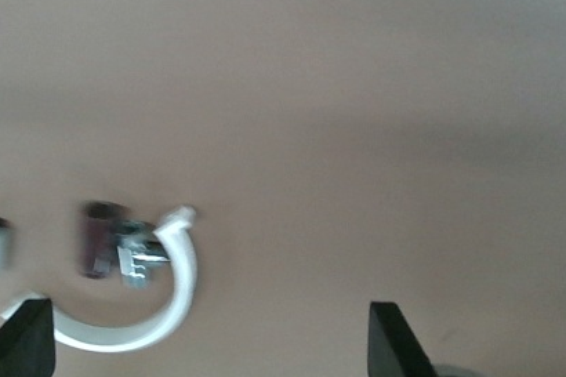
- the white curved strip at 184,290 from gripper fingertips: 31.5 cm.
